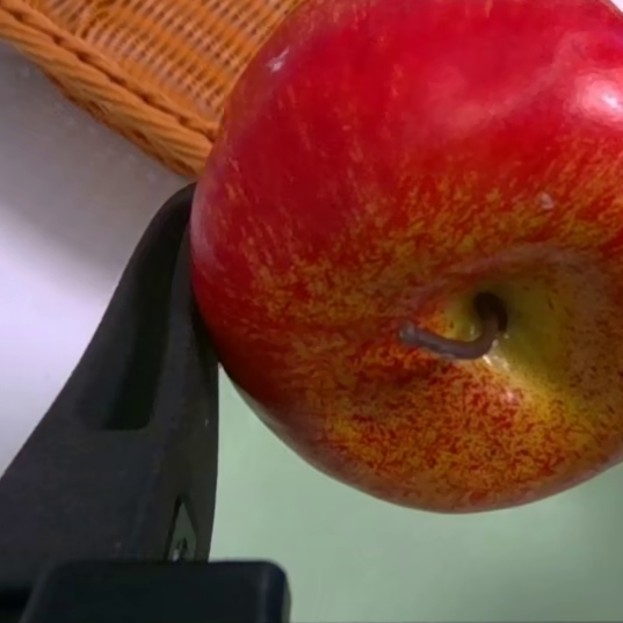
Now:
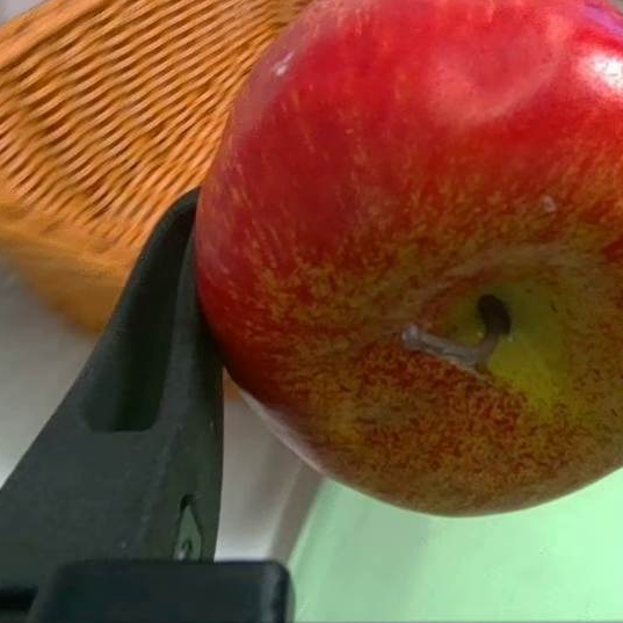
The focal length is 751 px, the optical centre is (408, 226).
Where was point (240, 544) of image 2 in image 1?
hidden
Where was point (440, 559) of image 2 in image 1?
hidden
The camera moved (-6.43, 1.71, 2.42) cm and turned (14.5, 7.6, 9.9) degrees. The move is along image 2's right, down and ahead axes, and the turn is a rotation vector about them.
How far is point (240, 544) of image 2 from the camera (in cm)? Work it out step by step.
In image 1: hidden, so can't triangulate
Depth by eye ≈ 24.6 cm
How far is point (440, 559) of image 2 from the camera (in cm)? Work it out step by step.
In image 1: hidden, so can't triangulate
Depth by eye ≈ 25.7 cm
